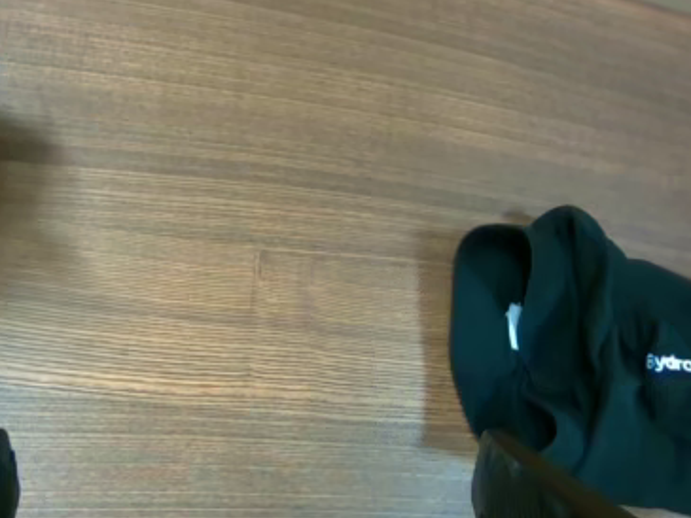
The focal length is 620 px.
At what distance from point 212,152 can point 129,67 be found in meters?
0.080

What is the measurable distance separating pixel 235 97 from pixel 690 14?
450mm

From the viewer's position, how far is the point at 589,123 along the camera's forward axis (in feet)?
1.743

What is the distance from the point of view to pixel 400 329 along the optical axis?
42.1cm

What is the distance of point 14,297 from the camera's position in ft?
1.084

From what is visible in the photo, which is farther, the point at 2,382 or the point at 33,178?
the point at 33,178

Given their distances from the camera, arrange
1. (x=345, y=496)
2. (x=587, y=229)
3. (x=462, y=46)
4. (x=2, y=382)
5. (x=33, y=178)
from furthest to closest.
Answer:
(x=462, y=46)
(x=587, y=229)
(x=345, y=496)
(x=33, y=178)
(x=2, y=382)

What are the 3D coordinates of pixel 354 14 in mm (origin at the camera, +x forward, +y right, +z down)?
(470, 6, -187)

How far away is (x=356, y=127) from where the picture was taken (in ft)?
1.465

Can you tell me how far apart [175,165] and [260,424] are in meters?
0.172

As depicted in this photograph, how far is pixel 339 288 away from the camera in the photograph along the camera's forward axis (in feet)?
1.349

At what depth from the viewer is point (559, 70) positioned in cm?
53.3

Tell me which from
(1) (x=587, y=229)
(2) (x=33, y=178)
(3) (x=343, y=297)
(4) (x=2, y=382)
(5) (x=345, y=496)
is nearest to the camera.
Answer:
(4) (x=2, y=382)

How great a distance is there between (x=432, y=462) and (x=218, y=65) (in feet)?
0.986

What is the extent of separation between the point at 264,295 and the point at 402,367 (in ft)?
0.339

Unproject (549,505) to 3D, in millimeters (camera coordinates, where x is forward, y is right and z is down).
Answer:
(78, 24, 29)

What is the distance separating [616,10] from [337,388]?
0.428 metres

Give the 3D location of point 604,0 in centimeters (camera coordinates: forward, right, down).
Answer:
(57.4, 22.5, -22.9)

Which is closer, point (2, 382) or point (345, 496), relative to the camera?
point (2, 382)

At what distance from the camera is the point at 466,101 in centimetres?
48.9

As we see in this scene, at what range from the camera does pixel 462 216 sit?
462mm

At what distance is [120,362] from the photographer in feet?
1.135

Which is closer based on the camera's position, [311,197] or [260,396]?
[260,396]
